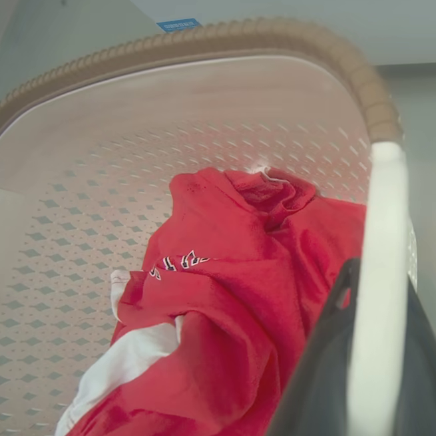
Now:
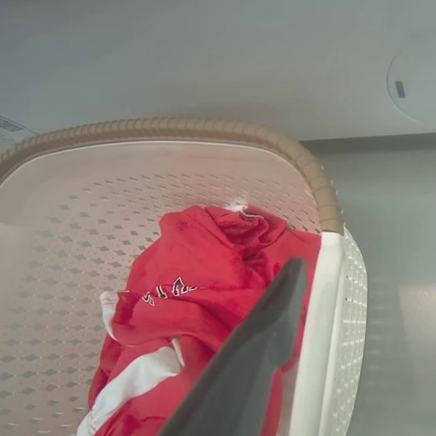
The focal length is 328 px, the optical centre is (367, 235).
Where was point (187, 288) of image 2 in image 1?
moved
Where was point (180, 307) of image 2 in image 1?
moved
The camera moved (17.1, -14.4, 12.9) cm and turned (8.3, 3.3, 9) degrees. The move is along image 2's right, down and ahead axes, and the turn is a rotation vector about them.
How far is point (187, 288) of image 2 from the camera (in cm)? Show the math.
Match in image 1: it moved, so can't triangulate
Estimated depth ≈ 21.5 cm
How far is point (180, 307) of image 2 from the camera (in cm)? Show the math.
Match in image 1: it moved, so can't triangulate
Estimated depth ≈ 20.8 cm
